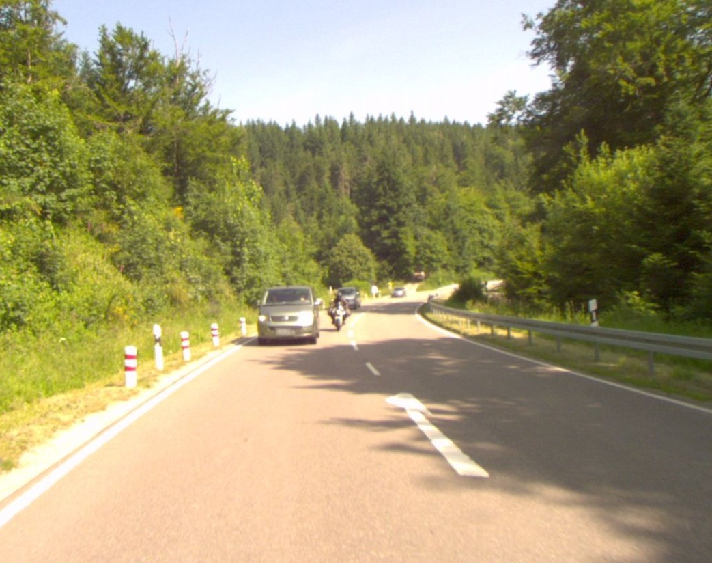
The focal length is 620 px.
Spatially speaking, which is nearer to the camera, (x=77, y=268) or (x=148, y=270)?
(x=77, y=268)

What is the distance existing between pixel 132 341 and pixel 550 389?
1061cm

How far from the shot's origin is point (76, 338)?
16.0 meters

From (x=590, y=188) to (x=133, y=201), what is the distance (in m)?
20.3

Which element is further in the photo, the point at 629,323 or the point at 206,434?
the point at 629,323

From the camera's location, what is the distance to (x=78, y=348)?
14991 mm

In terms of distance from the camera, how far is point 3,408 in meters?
8.63

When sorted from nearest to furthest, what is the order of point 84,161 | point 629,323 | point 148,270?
point 629,323, point 84,161, point 148,270

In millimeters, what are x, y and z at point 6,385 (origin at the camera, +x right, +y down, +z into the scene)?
(-5498, 1627, 8980)

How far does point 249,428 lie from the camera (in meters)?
7.77

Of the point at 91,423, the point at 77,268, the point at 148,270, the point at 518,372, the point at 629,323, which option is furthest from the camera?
the point at 148,270

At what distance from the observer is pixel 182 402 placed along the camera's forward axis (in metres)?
9.57

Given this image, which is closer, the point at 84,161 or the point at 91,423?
the point at 91,423

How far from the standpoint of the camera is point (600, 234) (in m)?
29.4

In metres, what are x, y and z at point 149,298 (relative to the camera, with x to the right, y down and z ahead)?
(-7.88, 0.64, 22.47)

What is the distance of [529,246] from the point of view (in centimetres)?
3606

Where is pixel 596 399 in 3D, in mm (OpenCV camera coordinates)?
(3643, 1857, 10291)

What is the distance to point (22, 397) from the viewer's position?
377 inches

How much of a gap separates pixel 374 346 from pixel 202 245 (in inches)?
834

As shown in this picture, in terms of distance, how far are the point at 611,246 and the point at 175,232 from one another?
19926mm

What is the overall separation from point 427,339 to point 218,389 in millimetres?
12296

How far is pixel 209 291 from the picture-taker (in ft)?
110

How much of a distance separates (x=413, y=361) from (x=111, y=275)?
44.3ft
